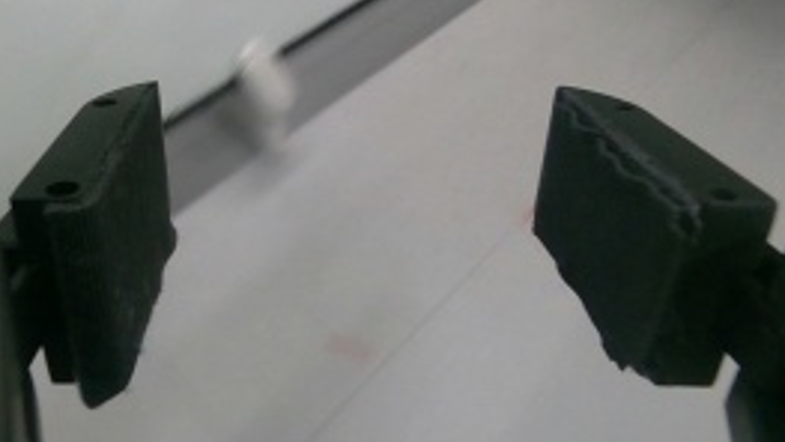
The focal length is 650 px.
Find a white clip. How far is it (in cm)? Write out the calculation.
Location: (267, 76)
Edges: (242, 99), (297, 85)
Apparent size = sqrt((297 - 242)^2 + (99 - 85)^2) = 57 px
Physical size ≈ 1.7 cm
Distance = focal length * physical size / apparent size = 650 * 1.7 / 57 = 19.4 cm
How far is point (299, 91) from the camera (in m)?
0.233
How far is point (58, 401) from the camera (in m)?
0.164
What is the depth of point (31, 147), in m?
0.160
